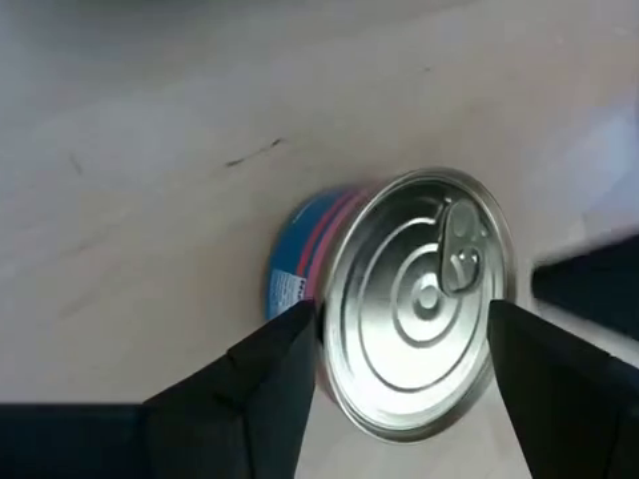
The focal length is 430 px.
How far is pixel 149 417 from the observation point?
0.128ft

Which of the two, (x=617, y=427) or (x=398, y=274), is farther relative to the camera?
(x=398, y=274)

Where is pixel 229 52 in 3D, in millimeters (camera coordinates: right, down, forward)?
(-27, -57, 135)

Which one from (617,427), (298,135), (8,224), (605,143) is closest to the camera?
(617,427)

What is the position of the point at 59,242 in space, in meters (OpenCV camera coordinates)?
(-0.066, 0.001, 0.116)

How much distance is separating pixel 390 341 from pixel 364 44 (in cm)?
11.0

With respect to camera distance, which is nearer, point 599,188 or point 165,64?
point 165,64

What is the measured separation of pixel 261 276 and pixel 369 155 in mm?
64

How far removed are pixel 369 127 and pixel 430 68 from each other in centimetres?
4.4

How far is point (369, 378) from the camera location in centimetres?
12.2

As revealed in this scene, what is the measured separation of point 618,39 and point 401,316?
289 mm

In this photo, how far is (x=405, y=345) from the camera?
0.128m

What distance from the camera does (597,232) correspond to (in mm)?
289

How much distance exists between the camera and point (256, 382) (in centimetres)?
6.6

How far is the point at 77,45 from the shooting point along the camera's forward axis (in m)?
0.114

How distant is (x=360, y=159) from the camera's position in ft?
0.546

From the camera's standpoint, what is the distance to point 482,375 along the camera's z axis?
0.483ft

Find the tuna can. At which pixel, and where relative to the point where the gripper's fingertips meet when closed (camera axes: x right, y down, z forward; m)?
(416,319), offset (0.009, 0.004, 0.022)
